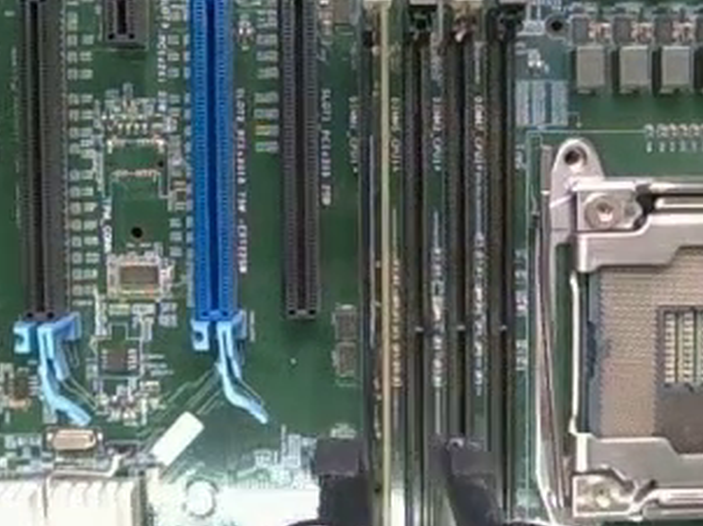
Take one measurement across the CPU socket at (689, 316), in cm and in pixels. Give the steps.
Real size ≈ 8.3 cm
Edge pixels: (689, 182), (689, 517)
Apparent size = 517 - 182 = 335 px
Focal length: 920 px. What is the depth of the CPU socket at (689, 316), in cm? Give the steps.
Depth = focal length · real size / apparent size = 920 · 8.3 / 335 = 22.8 cm
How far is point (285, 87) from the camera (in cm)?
22.1
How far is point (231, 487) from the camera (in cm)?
22.7
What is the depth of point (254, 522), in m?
0.23
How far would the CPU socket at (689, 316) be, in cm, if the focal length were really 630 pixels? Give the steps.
Depth = focal length · real size / apparent size = 630 · 8.3 / 335 = 15.6 cm
